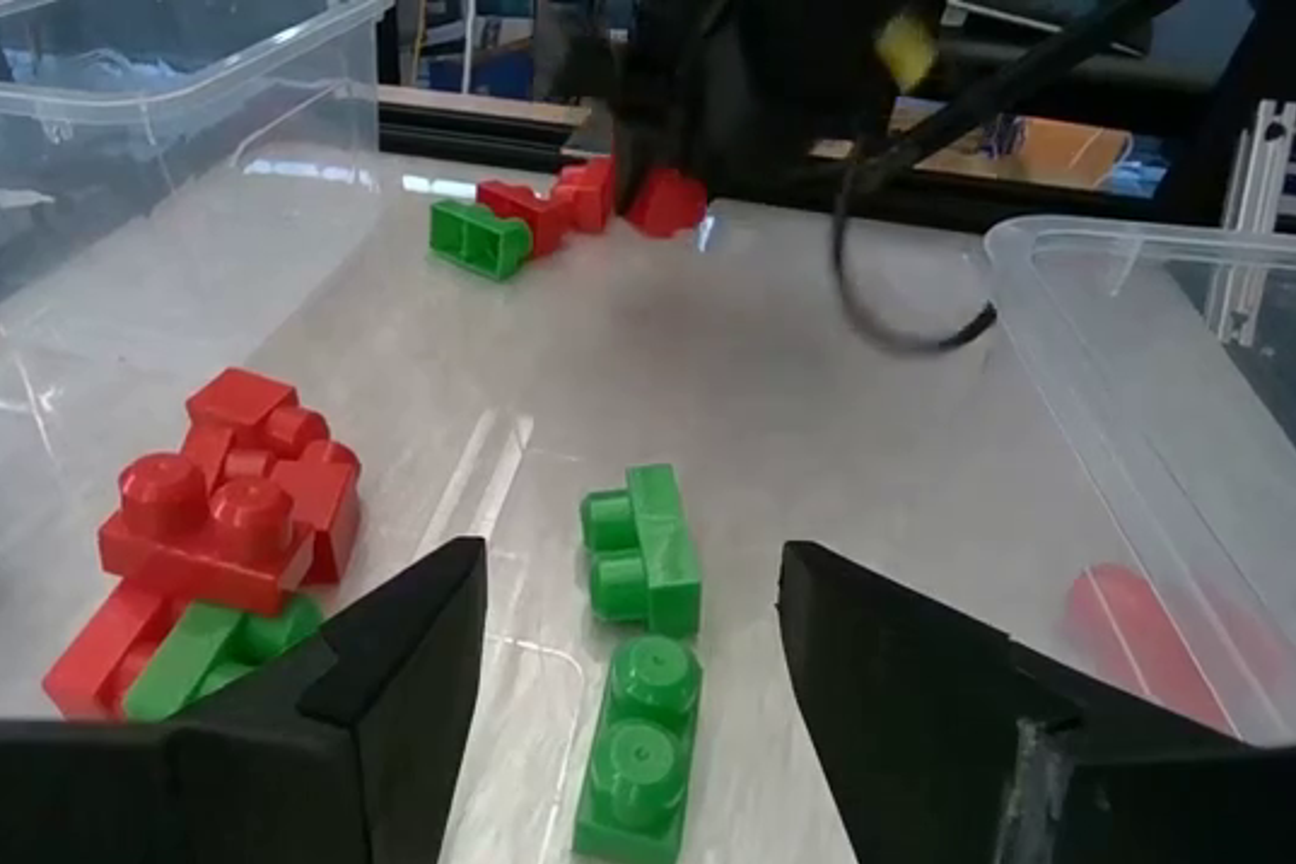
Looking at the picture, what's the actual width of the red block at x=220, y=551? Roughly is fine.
Around 4 cm, I'd say.

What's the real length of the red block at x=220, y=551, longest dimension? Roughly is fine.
I'd say 7 cm.

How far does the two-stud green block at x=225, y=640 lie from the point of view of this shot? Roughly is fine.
About 26 cm.

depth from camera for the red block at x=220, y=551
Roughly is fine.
Roughly 26 cm from the viewpoint.

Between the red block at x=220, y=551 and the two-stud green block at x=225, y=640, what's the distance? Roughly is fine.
I'd say 3 cm.

